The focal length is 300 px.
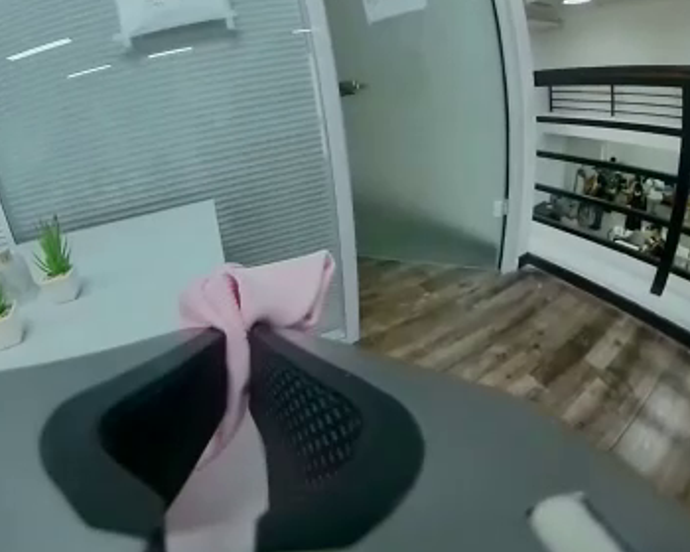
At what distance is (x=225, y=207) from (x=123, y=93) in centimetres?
46.5

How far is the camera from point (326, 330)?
128.3 cm

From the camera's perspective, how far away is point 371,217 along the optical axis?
1.775 meters

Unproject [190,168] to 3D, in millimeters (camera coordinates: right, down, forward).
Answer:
(-437, -298, 737)

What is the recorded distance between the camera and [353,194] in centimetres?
173.1

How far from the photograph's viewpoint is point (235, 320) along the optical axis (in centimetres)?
11.0

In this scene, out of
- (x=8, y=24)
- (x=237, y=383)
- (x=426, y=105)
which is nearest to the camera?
(x=237, y=383)

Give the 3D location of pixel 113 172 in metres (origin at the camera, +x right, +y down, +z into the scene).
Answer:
(-0.645, -0.264, 0.635)

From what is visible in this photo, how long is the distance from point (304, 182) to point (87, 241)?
663 millimetres

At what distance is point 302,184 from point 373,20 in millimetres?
985

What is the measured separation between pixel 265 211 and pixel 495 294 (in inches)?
46.89

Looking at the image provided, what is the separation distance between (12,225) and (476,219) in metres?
1.966

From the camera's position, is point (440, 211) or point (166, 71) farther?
point (440, 211)

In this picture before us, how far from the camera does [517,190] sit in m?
1.441

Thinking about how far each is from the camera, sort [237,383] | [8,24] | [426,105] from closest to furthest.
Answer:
[237,383] → [8,24] → [426,105]

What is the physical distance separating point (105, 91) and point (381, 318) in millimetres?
1407

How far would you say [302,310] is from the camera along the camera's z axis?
0.122 m

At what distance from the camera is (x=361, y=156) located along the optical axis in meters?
1.583

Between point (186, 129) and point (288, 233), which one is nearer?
point (186, 129)

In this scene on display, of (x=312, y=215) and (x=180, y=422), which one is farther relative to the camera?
(x=312, y=215)

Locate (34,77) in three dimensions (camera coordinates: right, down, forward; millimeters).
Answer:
(-823, -496, 390)

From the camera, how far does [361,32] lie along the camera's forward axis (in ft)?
3.914

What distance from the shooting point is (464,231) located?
161.8 centimetres
